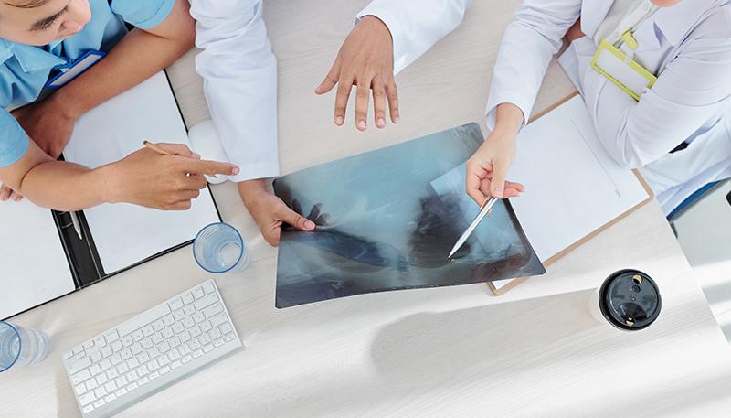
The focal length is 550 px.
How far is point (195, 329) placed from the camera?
87 centimetres

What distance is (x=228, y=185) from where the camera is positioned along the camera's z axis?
93 cm

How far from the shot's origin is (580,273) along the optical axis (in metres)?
0.86

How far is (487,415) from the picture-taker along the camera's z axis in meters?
0.83

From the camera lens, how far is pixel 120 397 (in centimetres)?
86

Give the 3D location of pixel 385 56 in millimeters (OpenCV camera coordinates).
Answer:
(32, -252, 912)

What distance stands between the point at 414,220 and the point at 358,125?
0.17m

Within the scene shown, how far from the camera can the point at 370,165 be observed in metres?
0.91

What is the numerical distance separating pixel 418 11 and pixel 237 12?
0.31m

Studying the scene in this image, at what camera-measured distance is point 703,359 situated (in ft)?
2.67

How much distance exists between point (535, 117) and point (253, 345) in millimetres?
592

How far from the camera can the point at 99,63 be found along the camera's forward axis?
3.27 ft

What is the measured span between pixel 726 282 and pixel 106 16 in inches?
63.7

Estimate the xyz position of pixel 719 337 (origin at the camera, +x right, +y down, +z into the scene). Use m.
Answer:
(0.53, 0.19, 0.82)

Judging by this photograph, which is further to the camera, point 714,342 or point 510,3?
point 510,3

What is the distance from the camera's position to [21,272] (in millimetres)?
917

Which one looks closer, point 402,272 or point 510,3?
point 402,272

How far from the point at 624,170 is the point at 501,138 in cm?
21

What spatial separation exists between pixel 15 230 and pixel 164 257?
267 mm

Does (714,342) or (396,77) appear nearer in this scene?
(714,342)

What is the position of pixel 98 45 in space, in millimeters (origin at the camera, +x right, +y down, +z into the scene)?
(-486, -298, 1004)
